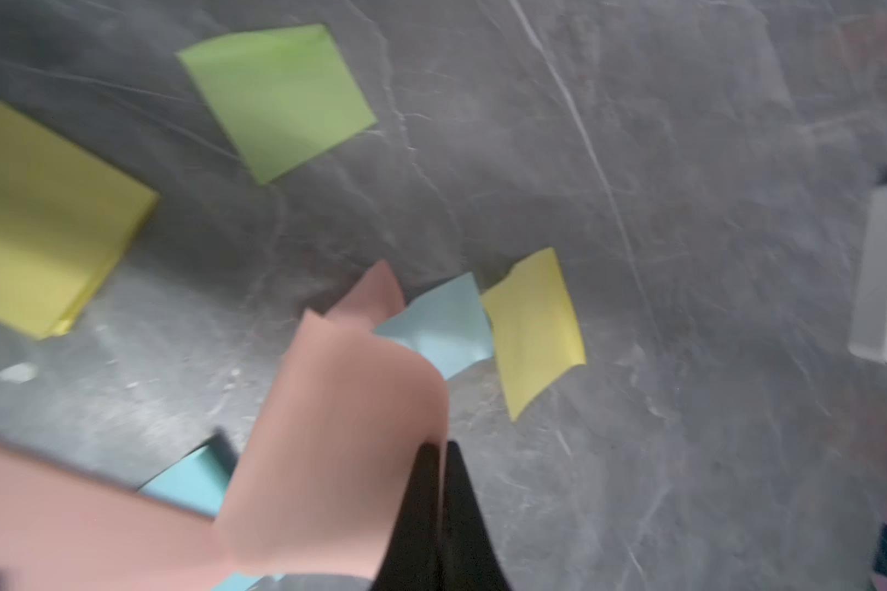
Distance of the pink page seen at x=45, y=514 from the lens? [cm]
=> 17.5 cm
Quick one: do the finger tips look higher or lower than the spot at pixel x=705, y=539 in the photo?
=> higher
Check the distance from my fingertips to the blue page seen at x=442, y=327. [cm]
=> 13.1 cm
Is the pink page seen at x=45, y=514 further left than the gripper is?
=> yes
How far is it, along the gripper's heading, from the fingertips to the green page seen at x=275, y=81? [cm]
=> 16.1 cm
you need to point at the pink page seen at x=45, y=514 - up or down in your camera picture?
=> down
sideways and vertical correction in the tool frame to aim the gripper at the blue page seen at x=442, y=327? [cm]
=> right 0.7 cm; down 5.0 cm
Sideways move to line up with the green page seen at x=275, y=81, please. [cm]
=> left 8.8 cm
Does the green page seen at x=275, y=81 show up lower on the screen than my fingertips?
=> no
